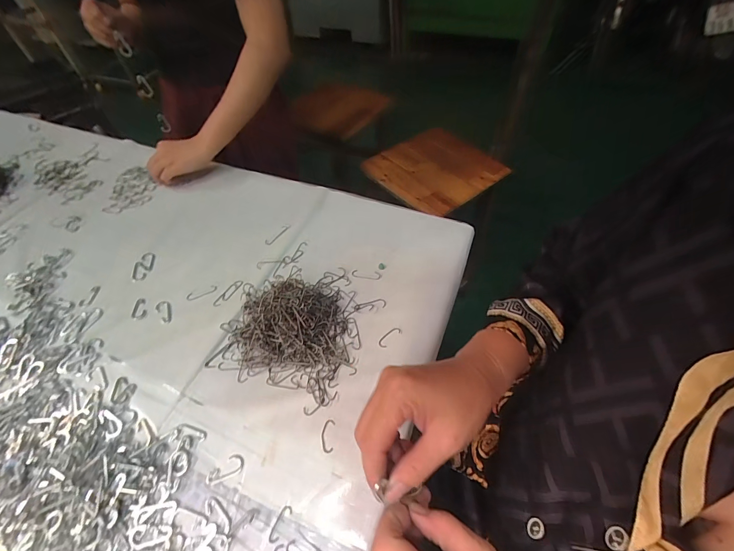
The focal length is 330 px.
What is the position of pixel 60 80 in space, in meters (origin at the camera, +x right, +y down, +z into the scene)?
(-0.950, -0.604, 1.029)

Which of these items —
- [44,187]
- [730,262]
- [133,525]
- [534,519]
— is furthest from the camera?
[44,187]

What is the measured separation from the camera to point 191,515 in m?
0.321

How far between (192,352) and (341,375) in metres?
0.196

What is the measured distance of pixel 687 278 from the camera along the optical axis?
172 mm

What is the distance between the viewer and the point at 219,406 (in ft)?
1.258

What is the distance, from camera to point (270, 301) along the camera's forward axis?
1.380ft

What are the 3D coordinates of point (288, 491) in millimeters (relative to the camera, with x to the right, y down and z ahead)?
(-78, 215, 331)

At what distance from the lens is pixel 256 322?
1.359ft

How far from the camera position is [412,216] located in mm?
560

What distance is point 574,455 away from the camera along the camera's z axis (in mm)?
219

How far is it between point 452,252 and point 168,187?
0.528 meters

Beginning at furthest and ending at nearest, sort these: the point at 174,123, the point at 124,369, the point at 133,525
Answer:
the point at 174,123 → the point at 124,369 → the point at 133,525

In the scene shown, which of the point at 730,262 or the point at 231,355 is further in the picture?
the point at 231,355

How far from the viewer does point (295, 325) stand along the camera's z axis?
0.411m

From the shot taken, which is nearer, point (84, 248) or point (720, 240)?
point (720, 240)

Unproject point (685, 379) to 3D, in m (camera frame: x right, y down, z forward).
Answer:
(0.161, 0.053, 0.168)

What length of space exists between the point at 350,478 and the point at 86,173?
74.7cm

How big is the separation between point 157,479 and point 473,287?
1169 mm

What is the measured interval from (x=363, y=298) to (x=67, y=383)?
0.379 m

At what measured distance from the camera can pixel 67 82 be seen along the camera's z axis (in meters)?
1.040

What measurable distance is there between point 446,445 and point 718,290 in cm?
16.9

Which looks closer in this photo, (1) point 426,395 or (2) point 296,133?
(1) point 426,395
